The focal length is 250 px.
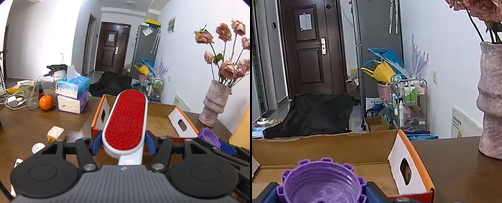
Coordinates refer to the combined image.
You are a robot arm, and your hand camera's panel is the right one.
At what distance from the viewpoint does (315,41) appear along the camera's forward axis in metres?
4.58

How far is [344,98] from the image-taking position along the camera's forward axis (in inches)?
67.97

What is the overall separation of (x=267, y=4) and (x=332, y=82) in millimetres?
1889

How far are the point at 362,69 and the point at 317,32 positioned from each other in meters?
2.13

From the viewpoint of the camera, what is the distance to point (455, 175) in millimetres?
454

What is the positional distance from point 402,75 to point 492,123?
1.87m

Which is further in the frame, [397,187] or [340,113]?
[340,113]

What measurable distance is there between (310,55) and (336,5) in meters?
1.07

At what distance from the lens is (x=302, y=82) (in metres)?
4.72

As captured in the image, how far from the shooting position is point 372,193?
11.8cm

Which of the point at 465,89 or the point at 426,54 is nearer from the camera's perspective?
the point at 465,89

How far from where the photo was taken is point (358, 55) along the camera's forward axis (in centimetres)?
303.7

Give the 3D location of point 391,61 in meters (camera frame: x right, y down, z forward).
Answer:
(0.154, -0.405, 2.564)

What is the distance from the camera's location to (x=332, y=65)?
4.70 m

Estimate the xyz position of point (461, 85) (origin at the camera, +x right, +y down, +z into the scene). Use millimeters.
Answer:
(489, -97, 1409)

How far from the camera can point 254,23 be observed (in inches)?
135.42

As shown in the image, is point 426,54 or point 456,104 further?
point 426,54

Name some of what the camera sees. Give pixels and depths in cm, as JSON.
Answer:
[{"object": "purple toothed bottle cap", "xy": [322, 196], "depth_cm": 13.5}]
